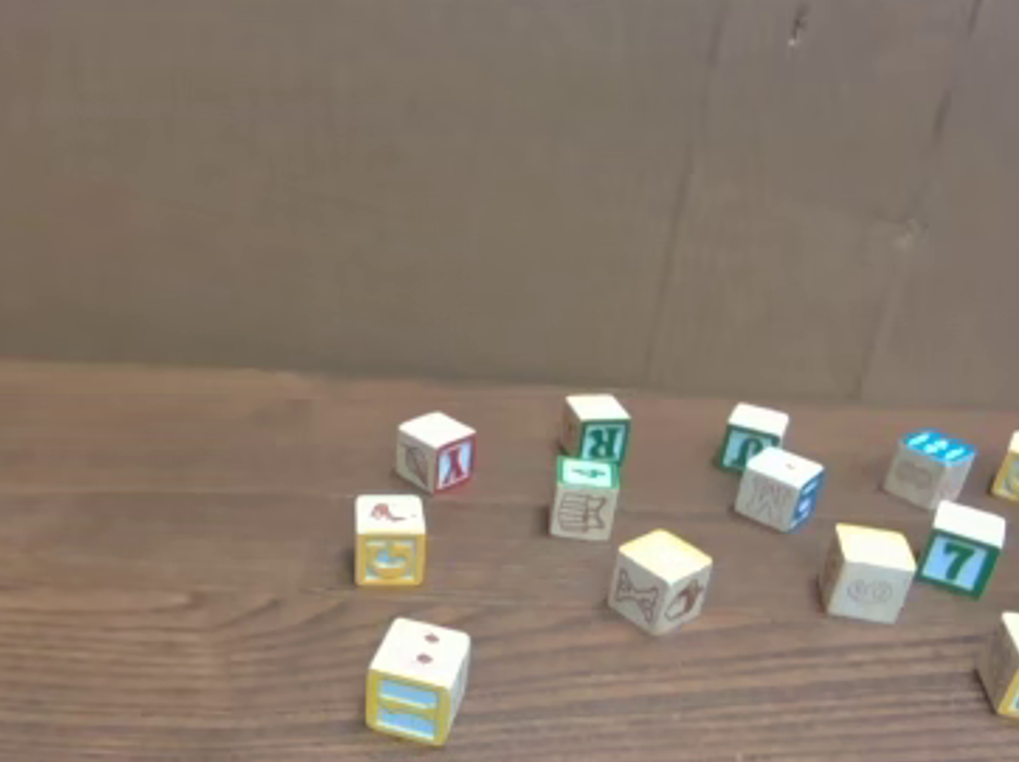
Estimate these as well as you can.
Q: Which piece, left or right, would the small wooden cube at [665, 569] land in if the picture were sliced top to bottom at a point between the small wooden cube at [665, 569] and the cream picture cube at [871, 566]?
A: left
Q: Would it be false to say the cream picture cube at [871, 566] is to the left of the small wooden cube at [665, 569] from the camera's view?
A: yes
